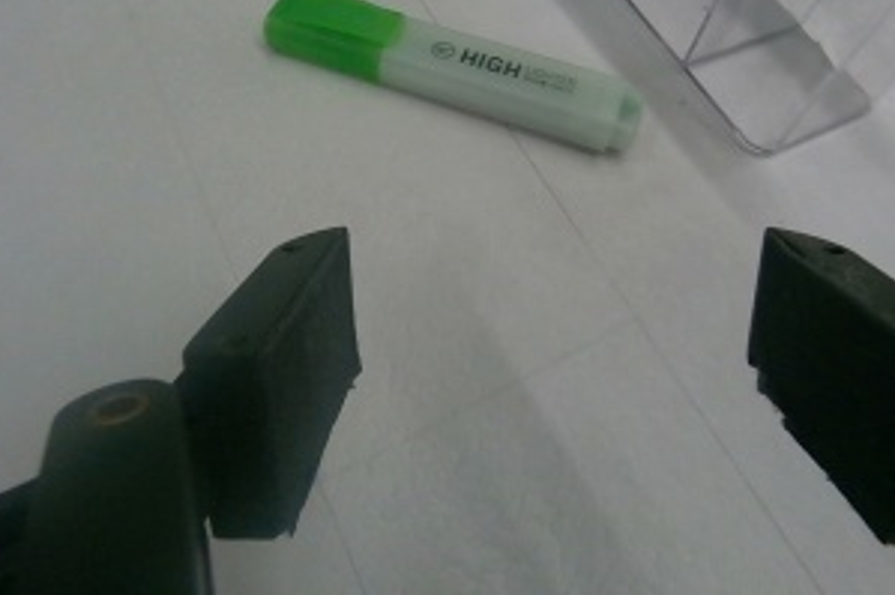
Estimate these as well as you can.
Q: Okay, and how long is the highlighter at (453, 64)?
A: Best guess, 12.0 centimetres.
Q: Jaw opening for the highlighter at (453, 64)?
A: Something like 2.3 centimetres.
